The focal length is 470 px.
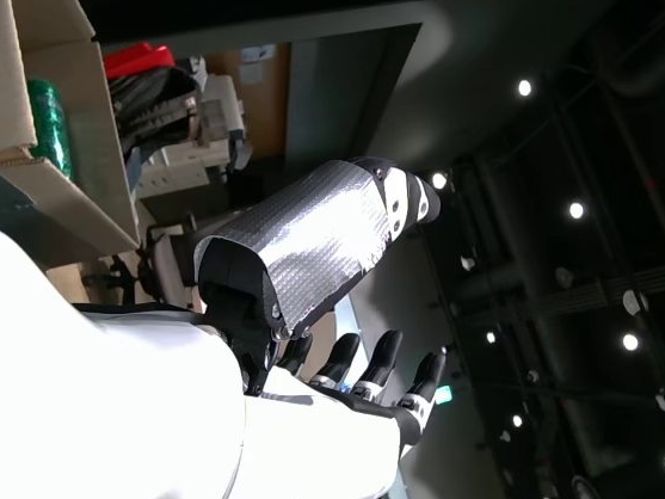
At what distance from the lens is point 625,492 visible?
3.550m

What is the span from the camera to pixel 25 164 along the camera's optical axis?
0.244m

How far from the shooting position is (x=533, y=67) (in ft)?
11.064

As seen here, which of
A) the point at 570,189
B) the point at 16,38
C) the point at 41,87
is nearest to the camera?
the point at 16,38

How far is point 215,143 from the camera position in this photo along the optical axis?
3474mm

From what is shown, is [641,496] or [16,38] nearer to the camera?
[16,38]

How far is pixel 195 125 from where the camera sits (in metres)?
1.351

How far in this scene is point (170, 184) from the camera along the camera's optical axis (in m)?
3.642

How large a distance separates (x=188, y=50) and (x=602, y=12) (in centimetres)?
258.5

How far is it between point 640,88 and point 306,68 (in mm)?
2220

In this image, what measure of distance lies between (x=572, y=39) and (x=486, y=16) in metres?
0.807

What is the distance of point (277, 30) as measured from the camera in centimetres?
260.1

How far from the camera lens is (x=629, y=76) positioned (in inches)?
118.30

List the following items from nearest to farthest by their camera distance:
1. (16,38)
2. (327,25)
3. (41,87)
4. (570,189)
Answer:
(16,38), (41,87), (327,25), (570,189)

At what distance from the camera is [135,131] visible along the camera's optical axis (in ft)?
4.102

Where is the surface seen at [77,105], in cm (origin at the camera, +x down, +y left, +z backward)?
(-13.3, 23.6, -43.8)

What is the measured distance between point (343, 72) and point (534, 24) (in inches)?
51.50

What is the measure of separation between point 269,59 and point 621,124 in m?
2.507

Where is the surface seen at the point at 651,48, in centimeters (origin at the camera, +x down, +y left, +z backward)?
(-123.9, -196.1, -282.5)

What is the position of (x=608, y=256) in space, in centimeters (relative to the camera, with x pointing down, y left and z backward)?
(5.0, -208.2, -346.9)

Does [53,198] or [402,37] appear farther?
[402,37]

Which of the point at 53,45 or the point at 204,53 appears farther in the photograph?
the point at 204,53

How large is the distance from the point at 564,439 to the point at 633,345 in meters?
1.417
